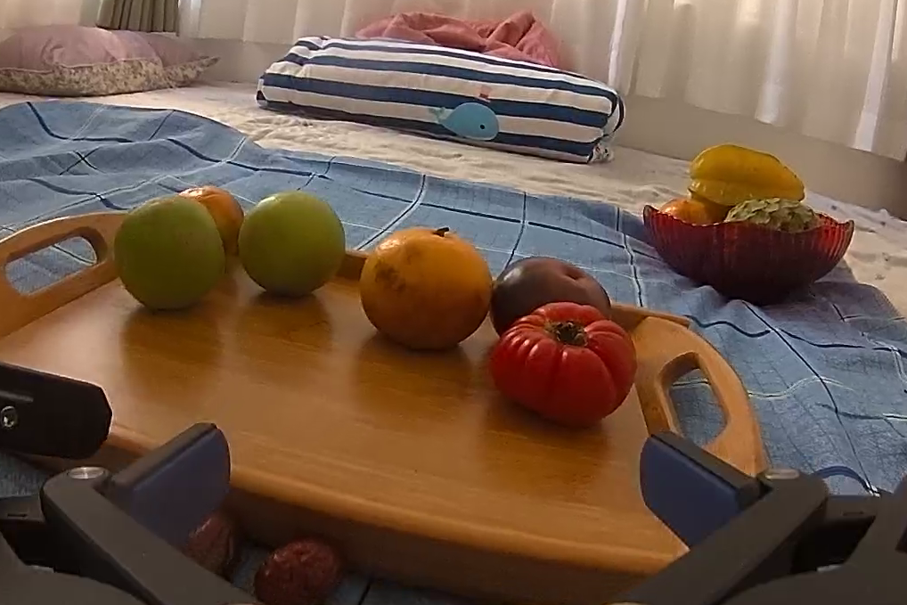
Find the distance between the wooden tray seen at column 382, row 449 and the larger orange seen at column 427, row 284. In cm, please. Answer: distance from the wooden tray seen at column 382, row 449 to the larger orange seen at column 427, row 284 is roughly 9.2 centimeters
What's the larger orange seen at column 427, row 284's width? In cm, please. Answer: The real width of the larger orange seen at column 427, row 284 is roughly 6.4 centimeters.
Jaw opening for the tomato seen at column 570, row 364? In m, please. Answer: The tomato seen at column 570, row 364 is roughly 0.059 meters across.
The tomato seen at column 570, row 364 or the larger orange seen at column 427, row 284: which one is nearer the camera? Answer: Of the tomato seen at column 570, row 364 and the larger orange seen at column 427, row 284, the one in front from the camera's view is the tomato.
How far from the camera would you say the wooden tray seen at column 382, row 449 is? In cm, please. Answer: Looking through the camera, the wooden tray seen at column 382, row 449 is about 24.3 centimeters away.
